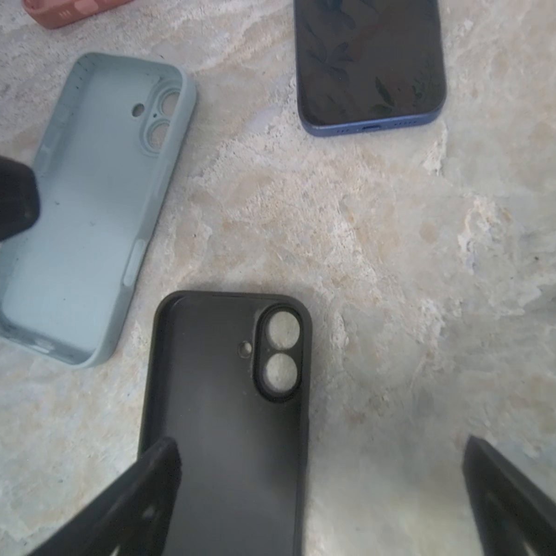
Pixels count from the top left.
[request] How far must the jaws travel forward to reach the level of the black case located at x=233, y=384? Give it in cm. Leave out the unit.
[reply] 4.7
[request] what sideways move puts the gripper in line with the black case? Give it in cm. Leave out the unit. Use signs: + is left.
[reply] 3.9
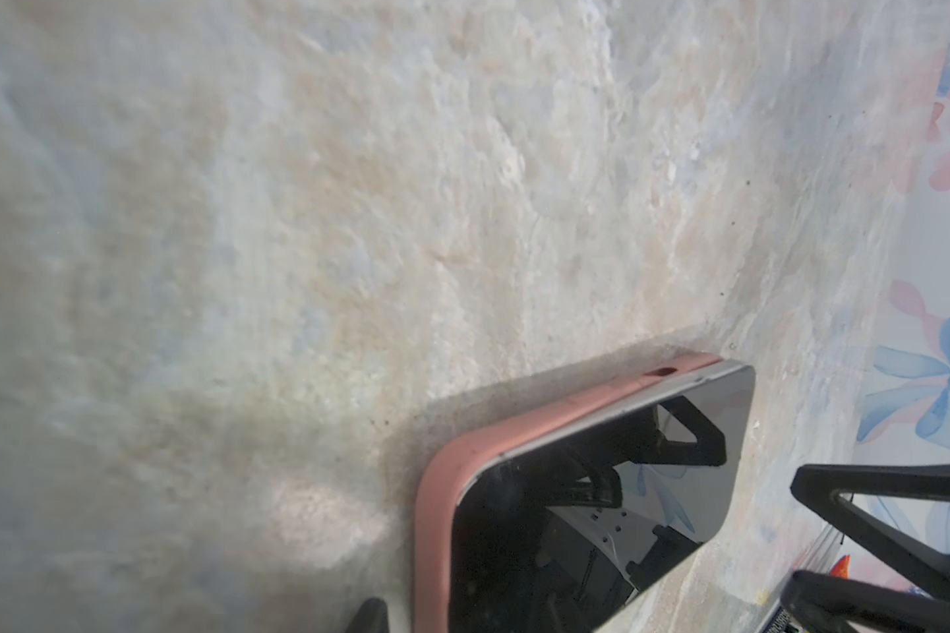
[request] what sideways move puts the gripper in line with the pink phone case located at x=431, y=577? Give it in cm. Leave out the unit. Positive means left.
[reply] 0.6
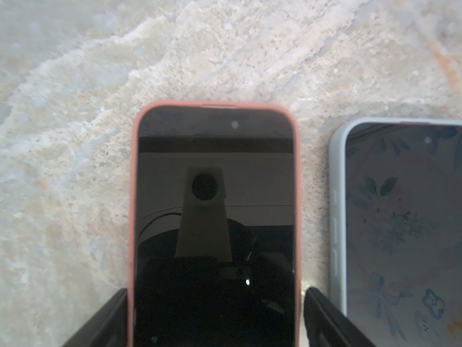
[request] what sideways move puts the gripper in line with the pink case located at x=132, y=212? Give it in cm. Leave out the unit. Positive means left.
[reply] 3.5
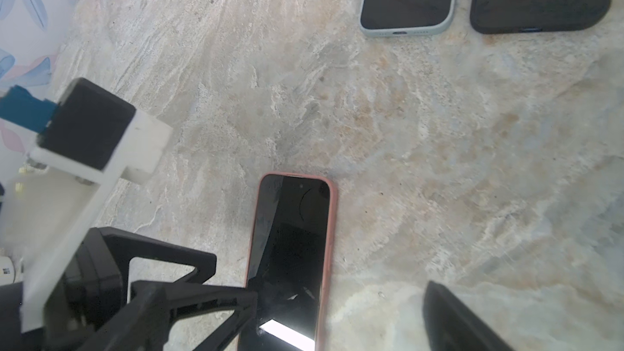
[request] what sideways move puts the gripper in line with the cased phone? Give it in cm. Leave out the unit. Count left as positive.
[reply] 0.4
